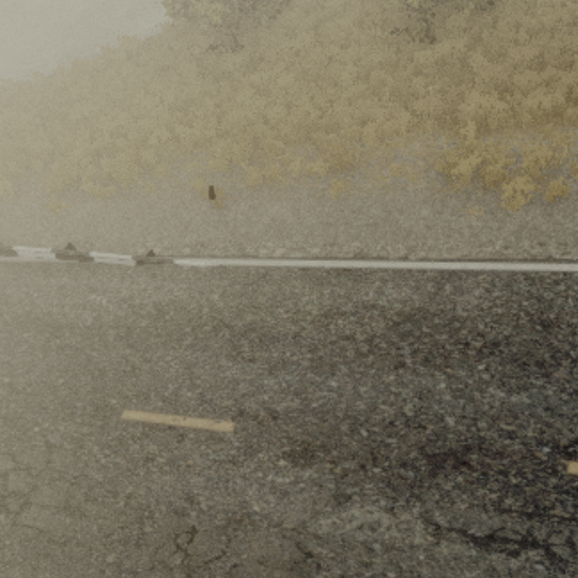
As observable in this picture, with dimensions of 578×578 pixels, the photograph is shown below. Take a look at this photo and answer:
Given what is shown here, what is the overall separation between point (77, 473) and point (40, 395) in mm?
2072

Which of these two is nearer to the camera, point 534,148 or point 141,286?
point 534,148

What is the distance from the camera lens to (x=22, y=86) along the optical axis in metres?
19.8

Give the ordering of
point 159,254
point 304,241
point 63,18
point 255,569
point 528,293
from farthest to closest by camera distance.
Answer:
1. point 63,18
2. point 159,254
3. point 304,241
4. point 528,293
5. point 255,569

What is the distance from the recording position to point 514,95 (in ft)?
41.7

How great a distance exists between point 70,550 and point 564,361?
27.7ft

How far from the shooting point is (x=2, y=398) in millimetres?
11220

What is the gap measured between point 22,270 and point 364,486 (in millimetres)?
9687

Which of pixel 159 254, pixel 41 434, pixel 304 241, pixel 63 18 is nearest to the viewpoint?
pixel 41 434

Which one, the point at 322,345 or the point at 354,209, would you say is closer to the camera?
the point at 322,345

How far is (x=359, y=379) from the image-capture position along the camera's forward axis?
9377mm

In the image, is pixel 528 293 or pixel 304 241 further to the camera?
pixel 304 241

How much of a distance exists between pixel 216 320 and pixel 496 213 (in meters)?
5.72

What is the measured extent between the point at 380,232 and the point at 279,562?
6.57 meters

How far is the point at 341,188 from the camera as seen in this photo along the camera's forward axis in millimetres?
12447

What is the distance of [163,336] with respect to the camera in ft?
36.5

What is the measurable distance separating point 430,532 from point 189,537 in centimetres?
369

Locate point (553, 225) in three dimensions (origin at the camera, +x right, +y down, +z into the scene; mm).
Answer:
(4832, -1083, 10568)

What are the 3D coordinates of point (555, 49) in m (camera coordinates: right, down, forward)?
(5.75, -5.03, 13.03)

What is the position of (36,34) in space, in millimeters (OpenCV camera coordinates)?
(-9093, -8953, 22360)

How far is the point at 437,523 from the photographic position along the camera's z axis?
25.0 feet

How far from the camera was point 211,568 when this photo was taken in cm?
812

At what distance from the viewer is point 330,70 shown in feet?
48.6
